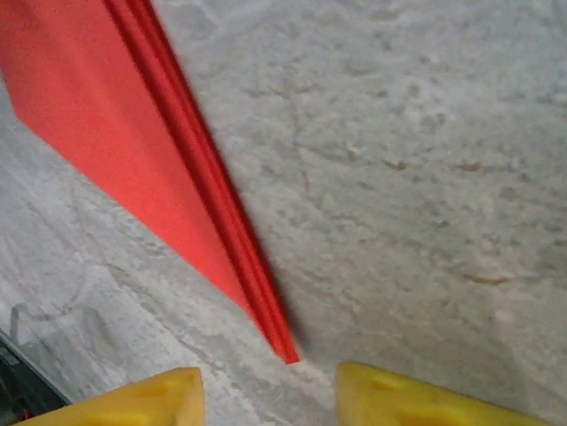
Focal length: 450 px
line length the plane at (127, 134) to point (416, 90) = 3.1 inches
farther-by point (56, 131) vs point (504, 266) = 3.3 inches
the plane at (127, 134) depth value = 4.5 inches
nearest pick (point (438, 365), point (267, 290)) = point (438, 365)
depth at point (227, 92) = 3.4 inches
